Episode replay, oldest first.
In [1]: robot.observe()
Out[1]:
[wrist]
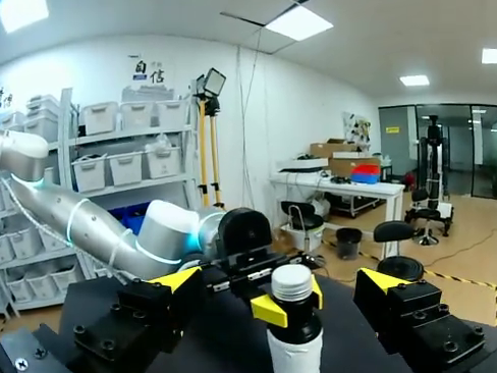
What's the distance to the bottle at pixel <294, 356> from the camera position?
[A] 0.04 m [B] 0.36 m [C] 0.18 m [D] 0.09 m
C
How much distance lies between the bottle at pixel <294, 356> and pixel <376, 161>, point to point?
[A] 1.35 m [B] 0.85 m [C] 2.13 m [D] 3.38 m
D
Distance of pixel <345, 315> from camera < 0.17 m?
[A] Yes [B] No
B
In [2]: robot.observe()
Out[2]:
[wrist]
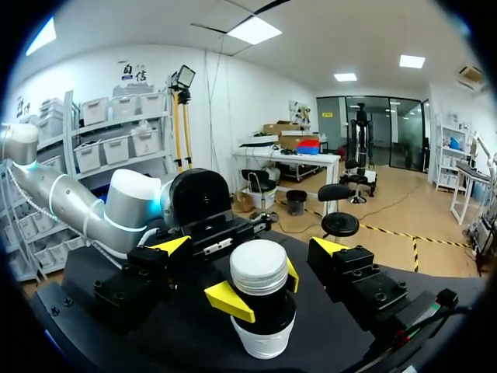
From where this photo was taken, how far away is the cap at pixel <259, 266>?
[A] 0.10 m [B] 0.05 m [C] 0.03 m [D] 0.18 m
A
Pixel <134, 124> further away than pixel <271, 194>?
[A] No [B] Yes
A
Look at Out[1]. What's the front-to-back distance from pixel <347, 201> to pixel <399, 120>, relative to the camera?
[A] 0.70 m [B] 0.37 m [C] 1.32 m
C
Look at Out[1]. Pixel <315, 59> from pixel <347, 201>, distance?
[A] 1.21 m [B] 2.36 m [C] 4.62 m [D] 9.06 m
B
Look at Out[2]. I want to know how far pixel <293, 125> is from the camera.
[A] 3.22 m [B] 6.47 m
A
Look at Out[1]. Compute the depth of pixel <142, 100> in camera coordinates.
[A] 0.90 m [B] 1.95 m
B
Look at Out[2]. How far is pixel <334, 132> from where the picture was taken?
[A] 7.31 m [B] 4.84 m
B
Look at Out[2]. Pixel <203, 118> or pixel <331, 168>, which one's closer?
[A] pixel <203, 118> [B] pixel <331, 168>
B
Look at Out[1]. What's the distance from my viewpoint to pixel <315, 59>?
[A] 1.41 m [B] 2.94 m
B
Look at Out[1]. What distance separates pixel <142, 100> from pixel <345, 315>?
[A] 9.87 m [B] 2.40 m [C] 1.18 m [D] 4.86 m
B
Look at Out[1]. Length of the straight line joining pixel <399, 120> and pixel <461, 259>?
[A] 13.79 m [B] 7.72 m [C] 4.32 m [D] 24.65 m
C
